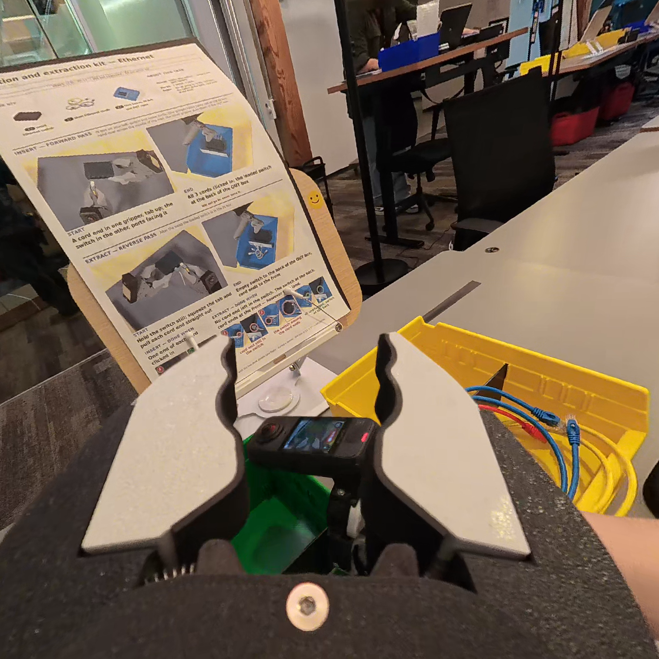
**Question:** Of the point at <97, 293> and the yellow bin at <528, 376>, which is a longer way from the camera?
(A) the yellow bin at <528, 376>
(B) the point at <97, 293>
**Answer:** A

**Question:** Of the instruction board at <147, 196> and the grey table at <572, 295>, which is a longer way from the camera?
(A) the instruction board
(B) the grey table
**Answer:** B

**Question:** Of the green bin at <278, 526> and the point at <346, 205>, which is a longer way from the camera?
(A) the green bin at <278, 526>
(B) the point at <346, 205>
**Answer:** B

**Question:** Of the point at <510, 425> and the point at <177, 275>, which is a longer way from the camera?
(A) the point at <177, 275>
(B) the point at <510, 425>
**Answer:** B

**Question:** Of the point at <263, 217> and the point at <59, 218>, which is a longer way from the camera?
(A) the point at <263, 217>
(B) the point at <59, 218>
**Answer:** A

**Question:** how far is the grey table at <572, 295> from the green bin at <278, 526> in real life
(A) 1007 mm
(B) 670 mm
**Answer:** B

